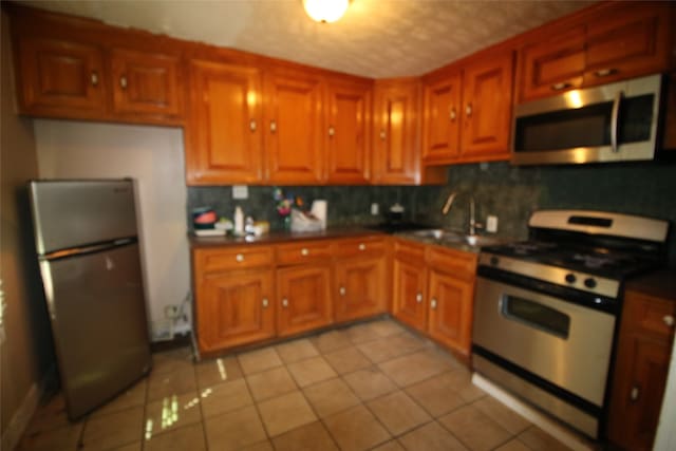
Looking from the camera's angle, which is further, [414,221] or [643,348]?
[414,221]

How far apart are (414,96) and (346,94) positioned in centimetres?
61

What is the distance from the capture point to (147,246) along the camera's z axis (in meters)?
2.39

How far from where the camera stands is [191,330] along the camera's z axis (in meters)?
2.56

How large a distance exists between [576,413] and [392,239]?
5.39 feet

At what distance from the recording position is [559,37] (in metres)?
1.79

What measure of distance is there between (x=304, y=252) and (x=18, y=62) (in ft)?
6.70

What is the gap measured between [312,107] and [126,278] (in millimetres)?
1852

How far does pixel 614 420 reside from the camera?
4.62 feet

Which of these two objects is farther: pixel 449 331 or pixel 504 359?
pixel 449 331

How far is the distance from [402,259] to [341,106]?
146 centimetres

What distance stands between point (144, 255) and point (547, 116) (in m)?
2.95

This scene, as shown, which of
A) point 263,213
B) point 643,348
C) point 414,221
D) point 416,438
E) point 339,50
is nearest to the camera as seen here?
point 643,348

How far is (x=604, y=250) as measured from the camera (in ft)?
5.95

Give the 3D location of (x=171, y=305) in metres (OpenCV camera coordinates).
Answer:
(-1.36, 0.66, 2.51)

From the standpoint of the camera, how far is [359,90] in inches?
110

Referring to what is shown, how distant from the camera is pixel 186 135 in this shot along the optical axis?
2.19 meters

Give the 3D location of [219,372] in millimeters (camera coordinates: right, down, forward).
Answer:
(-819, 1012, 2113)

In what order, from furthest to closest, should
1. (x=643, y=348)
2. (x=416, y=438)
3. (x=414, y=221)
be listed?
(x=414, y=221)
(x=416, y=438)
(x=643, y=348)

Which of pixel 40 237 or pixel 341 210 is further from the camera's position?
pixel 341 210

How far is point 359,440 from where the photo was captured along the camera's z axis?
5.10ft

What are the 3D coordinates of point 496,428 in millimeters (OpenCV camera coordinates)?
(849, 1084, 1639)

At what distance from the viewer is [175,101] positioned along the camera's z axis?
2129mm
